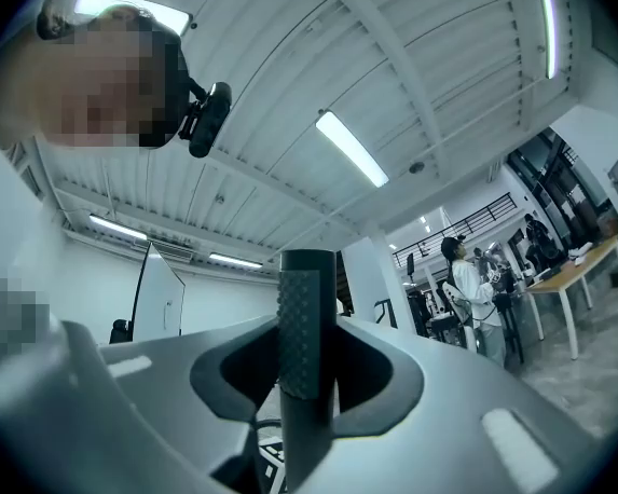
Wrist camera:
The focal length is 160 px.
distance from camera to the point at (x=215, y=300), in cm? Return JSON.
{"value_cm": 375.4}
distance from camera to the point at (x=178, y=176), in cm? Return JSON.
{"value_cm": 169.6}
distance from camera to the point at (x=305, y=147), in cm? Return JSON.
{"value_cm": 167.2}
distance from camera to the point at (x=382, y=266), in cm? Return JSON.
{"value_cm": 266.5}
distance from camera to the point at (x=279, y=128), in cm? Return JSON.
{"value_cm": 144.0}
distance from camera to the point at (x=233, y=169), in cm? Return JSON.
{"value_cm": 162.2}
